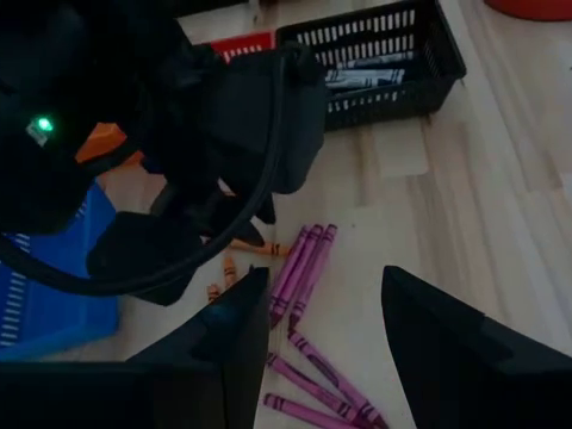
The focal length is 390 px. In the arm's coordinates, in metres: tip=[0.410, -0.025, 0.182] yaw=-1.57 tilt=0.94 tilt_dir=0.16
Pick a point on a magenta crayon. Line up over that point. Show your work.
Magenta crayon: pixel (339, 380)
Spot straight below the gripper: (361, 385)
Error right in the image ≈ -0.015 m
Error up in the image ≈ 0.003 m
Image right, in the arm's axes = (cos(yaw), sin(yaw)) = (cos(-1.57), sin(-1.57)) = (0.001, -1.000)
Image up, in the arm's axes = (-sin(yaw), cos(yaw)) = (1.000, 0.001)
Move = error right × image right + error up × image up = -0.015 × (0.001, -1.000) + 0.003 × (1.000, 0.001) = (0.003, 0.015) m
New position = tip + move = (0.410, -0.025) + (0.003, 0.015) = (0.413, -0.010) m
Length of the move = √(0.003² + 0.015²) = 0.015 m
Lined up before moving (within 0.02 m)? 0.015 < 0.02, so yes
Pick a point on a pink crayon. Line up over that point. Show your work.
Pink crayon: pixel (312, 273)
Spot straight below the gripper: (361, 385)
Error right in the image ≈ -0.031 m
Error up in the image ≈ 0.081 m
Image right, in the arm's axes = (cos(yaw), sin(yaw)) = (cos(-1.57), sin(-1.57)) = (0.001, -1.000)
Image up, in the arm's axes = (-sin(yaw), cos(yaw)) = (1.000, 0.001)
Move = error right × image right + error up × image up = -0.031 × (0.001, -1.000) + 0.081 × (1.000, 0.001) = (0.081, 0.031) m
New position = tip + move = (0.410, -0.025) + (0.081, 0.031) = (0.491, 0.006) m
Length of the move = √(0.081² + 0.031²) = 0.087 m
Lined up before moving (within 0.02 m)? 0.087 ≥ 0.02, so no
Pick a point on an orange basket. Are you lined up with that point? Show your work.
Orange basket: pixel (109, 137)
Spot straight below the gripper: (361, 385)
Error right in the image ≈ -0.215 m
Error up in the image ≈ 0.213 m
Image right, in the arm's axes = (cos(yaw), sin(yaw)) = (cos(-1.57), sin(-1.57)) = (0.001, -1.000)
Image up, in the arm's axes = (-sin(yaw), cos(yaw)) = (1.000, 0.001)
Move = error right × image right + error up × image up = -0.215 × (0.001, -1.000) + 0.213 × (1.000, 0.001) = (0.213, 0.215) m
New position = tip + move = (0.410, -0.025) + (0.213, 0.215) = (0.623, 0.190) m
Length of the move = √(0.213² + 0.215²) = 0.303 m
Lined up (within 0.02 m)? 0.303 ≥ 0.02, so no
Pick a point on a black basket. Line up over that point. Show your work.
Black basket: pixel (404, 25)
Spot straight below the gripper: (361, 385)
Error right in the image ≈ 0.072 m
Error up in the image ≈ 0.318 m
Image right, in the arm's axes = (cos(yaw), sin(yaw)) = (cos(-1.57), sin(-1.57)) = (0.001, -1.000)
Image up, in the arm's axes = (-sin(yaw), cos(yaw)) = (1.000, 0.001)
Move = error right × image right + error up × image up = 0.072 × (0.001, -1.000) + 0.318 × (1.000, 0.001) = (0.318, -0.072) m
New position = tip + move = (0.410, -0.025) + (0.318, -0.072) = (0.728, -0.097) m
Length of the move = √(0.318² + (-0.072)²) = 0.326 m
Lined up before moving (within 0.02 m)? 0.326 ≥ 0.02, so no
